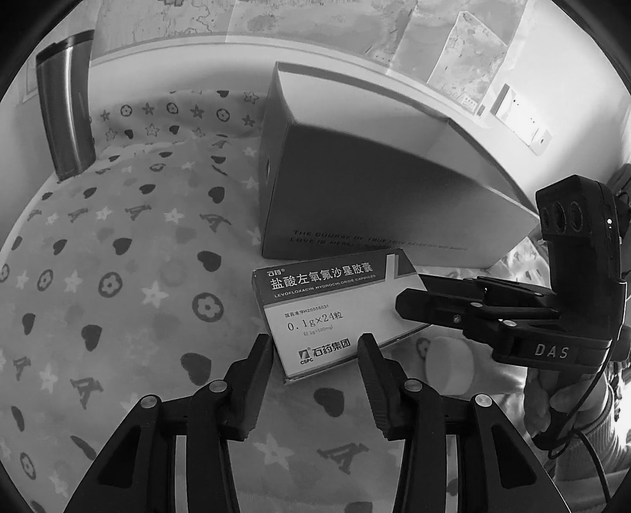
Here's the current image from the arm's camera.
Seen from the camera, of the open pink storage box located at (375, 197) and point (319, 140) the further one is the open pink storage box located at (375, 197).
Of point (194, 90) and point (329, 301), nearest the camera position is point (329, 301).
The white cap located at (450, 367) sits 0.130 m from the camera.
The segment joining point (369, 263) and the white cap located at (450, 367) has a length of 0.089 m.
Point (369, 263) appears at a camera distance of 0.163 m.
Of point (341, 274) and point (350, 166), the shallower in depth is point (350, 166).
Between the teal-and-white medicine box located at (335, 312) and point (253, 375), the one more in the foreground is point (253, 375).
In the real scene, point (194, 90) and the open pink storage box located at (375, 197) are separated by 0.313 m, point to point.
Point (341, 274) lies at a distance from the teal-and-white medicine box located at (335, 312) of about 0.026 m.
